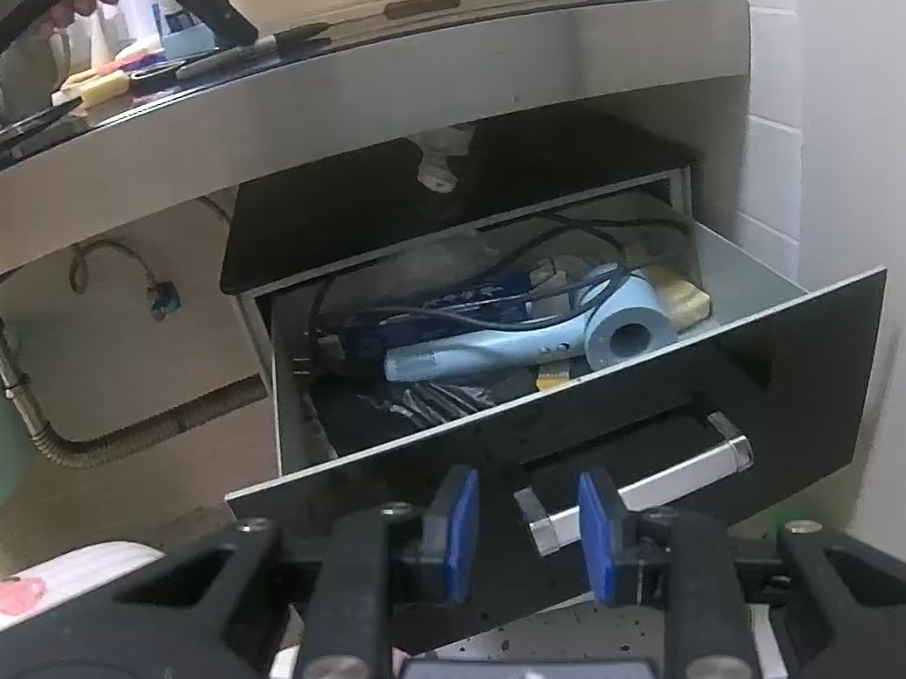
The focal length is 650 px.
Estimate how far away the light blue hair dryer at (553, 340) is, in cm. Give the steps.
Actual span ≈ 20.7 cm
Endpoints: (428, 380), (661, 306)
Span in the image = √((661 − 428)² + (380 − 306)²) = 244 px
Depth = focal length × actual span / span in the image = 650 × 20.7 / 244 = 55.1 cm
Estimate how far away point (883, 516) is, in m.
0.505
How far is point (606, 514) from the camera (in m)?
0.105
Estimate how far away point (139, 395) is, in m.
0.936
